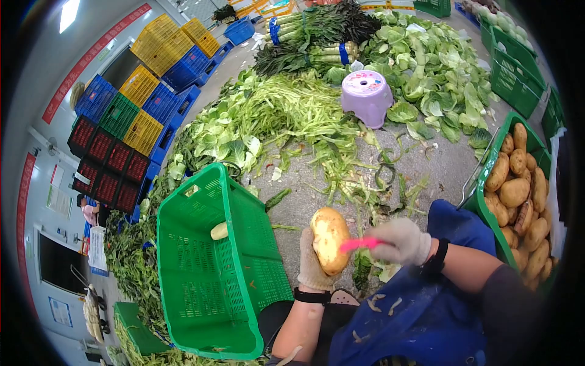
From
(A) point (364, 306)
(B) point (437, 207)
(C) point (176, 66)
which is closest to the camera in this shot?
(A) point (364, 306)

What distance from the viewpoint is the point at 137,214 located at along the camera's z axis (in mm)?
1519

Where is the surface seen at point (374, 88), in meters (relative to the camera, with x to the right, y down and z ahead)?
(0.410, -0.420, 0.727)

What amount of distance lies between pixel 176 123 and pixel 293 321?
2.375m

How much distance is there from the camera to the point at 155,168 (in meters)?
1.724

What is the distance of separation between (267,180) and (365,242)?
30.73 inches

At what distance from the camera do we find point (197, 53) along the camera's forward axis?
2103mm

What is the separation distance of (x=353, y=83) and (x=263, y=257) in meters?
0.868

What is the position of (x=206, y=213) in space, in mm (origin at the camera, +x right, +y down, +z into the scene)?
(-434, 184, 942)

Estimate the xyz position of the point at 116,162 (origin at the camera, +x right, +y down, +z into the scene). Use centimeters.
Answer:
(-170.4, -16.6, 128.9)

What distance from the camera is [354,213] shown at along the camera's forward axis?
2.425 ft

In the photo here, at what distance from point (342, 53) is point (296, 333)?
1.285 m

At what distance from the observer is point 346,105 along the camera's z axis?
86.5 cm

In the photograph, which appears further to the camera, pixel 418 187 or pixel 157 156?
pixel 157 156

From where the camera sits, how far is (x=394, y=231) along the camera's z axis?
0.850 feet

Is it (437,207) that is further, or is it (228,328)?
(228,328)

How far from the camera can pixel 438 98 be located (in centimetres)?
66.6

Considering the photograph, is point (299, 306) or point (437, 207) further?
point (437, 207)

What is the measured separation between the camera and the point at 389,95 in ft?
2.504

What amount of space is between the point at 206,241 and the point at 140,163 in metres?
1.372

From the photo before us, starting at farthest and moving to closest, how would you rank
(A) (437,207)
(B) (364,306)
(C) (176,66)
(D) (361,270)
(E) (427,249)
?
(C) (176,66), (D) (361,270), (A) (437,207), (B) (364,306), (E) (427,249)

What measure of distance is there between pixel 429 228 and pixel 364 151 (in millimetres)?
471

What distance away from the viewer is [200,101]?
2.042 metres
